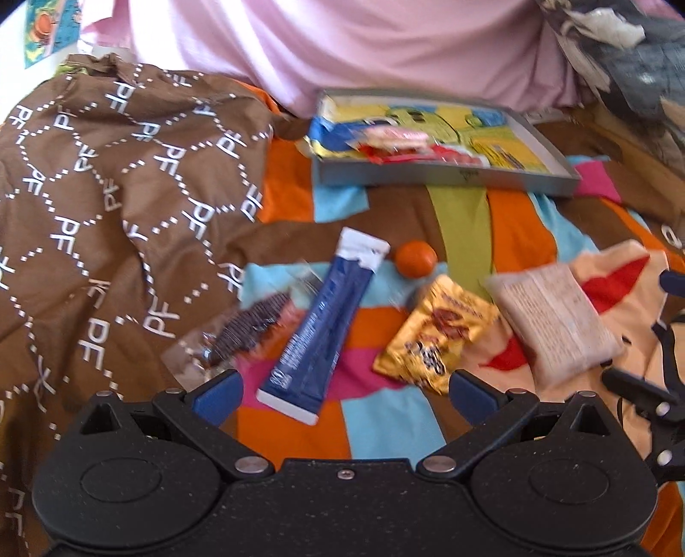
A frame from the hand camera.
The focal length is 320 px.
Operator: Estimate the distance that separates the dark biscuit near x=248, y=330 and the brown quilt near x=107, y=180. Measure in meters.
Robot: 0.202
Operator: Which has the lower depth value, the shallow grey box near x=445, y=178 or the spot at x=548, y=85?
Robot: shallow grey box near x=445, y=178
Operator: Which is closest to the camera between the dark biscuit near x=248, y=330 and the spot at x=561, y=156?
Robot: dark biscuit near x=248, y=330
Operator: What depth does the camera see the spot at x=413, y=420 at? Measure in meters.
Robot: 0.198
Operator: From the camera's point of view, which is nearer: the spot at x=483, y=433 or the brown quilt near x=107, y=180?
Robot: spot at x=483, y=433
Operator: Tell me which of the spot at x=338, y=175 and the spot at x=450, y=83 is more distant from the lens.
Robot: spot at x=450, y=83
Operator: Depth reading at the spot at x=157, y=102? Measure in meters.
Robot: 0.238
